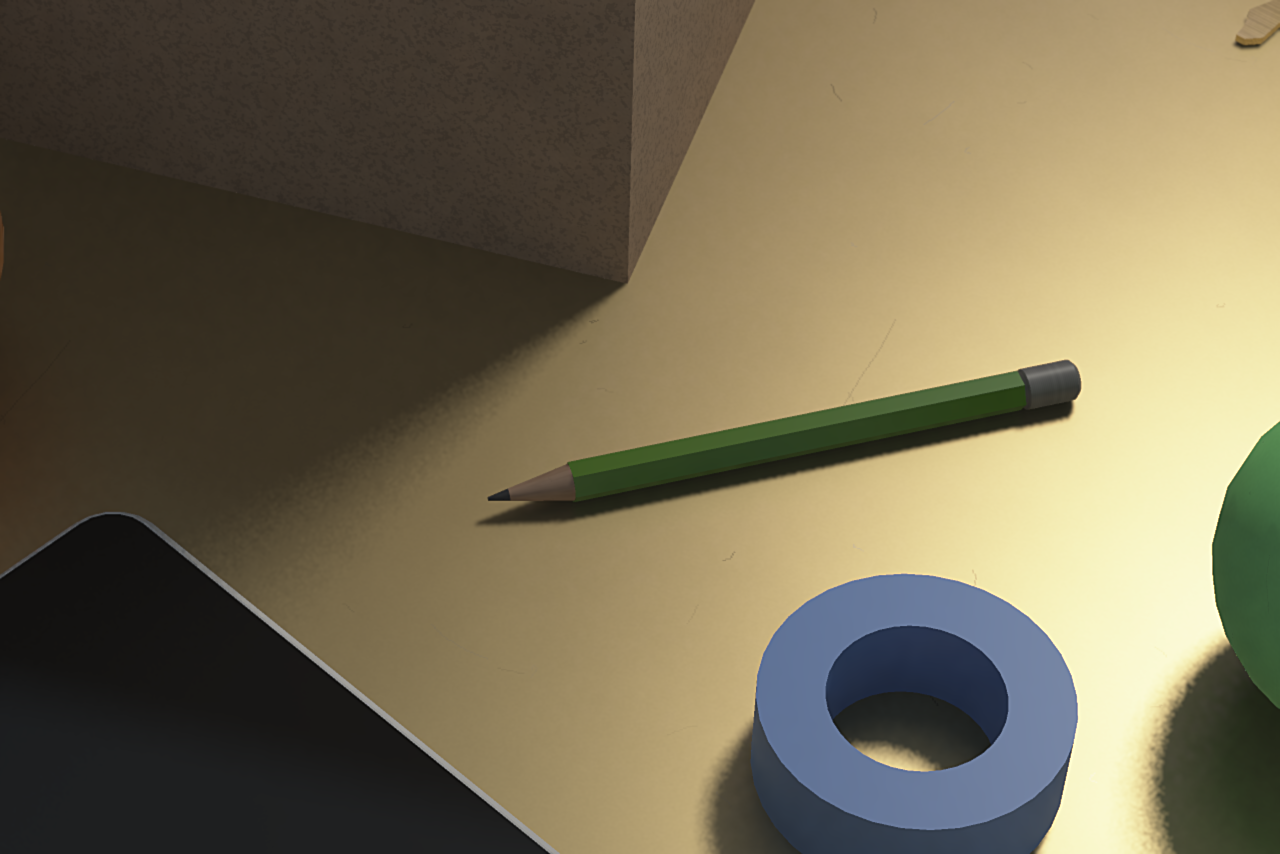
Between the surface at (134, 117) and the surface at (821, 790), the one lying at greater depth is the surface at (134, 117).
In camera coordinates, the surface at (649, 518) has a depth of 56.6 cm.
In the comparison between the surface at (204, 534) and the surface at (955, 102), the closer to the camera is the surface at (204, 534).
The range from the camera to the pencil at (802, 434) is 57.2 cm.
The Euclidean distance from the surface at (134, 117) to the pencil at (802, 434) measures 16.0 cm.
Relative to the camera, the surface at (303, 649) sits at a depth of 53.2 cm.
